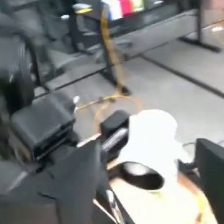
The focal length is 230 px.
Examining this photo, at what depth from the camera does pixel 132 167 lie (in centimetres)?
49.6

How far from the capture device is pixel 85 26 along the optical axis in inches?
128.07

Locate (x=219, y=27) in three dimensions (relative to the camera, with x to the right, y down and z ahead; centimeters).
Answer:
(163.6, -127.5, 337.5)

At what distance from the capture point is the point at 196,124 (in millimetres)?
1911

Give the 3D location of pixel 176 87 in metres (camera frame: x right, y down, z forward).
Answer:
(0.685, -0.258, 2.407)

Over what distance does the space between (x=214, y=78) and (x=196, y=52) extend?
72.3cm

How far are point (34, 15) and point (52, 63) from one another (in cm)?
298.2

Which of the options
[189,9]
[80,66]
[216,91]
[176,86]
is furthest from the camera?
[189,9]

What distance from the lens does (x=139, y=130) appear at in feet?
1.662

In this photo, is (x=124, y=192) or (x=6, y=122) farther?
(x=124, y=192)

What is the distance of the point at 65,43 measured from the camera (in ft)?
12.524

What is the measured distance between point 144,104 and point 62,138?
210.0cm

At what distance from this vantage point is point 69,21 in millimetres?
3284

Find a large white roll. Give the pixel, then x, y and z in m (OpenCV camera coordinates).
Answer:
(150, 143), at (0.080, 0.063, 0.475)

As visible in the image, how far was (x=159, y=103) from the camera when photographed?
2.258 m

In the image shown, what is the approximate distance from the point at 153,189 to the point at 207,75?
7.301ft

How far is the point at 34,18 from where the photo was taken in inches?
139.45

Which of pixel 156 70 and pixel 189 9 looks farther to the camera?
pixel 189 9
